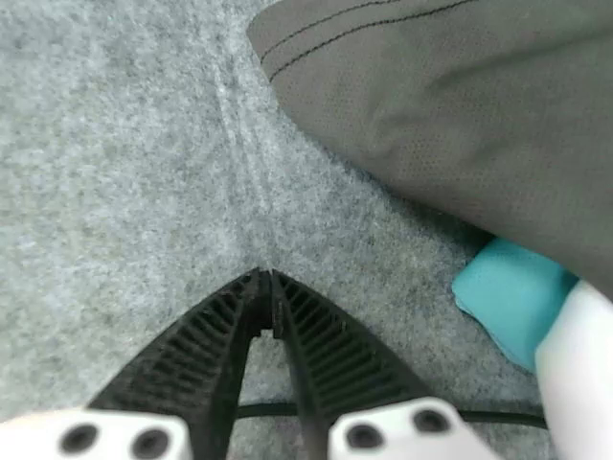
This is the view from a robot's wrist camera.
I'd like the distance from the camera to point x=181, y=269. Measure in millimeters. 150 mm
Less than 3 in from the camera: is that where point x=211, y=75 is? No
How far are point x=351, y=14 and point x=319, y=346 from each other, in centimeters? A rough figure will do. 11 cm
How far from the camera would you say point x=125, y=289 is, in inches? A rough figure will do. 6 in
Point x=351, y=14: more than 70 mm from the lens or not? Yes
